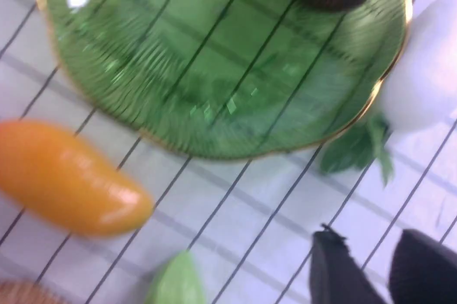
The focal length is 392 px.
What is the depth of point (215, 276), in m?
0.296
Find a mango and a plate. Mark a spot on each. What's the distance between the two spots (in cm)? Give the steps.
Mango: at (59, 177), depth ≈ 25.7 cm
Plate: at (215, 65), depth ≈ 30.7 cm
Gap across the image ≈ 13.4 cm
Depth gap = 30.7 - 25.7 = 5.0 cm
Total distance = √(gap across the image² + depth gap²) = √(13.4² + 5.0²) = 14.3 cm
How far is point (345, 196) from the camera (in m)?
0.302
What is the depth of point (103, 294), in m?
0.294
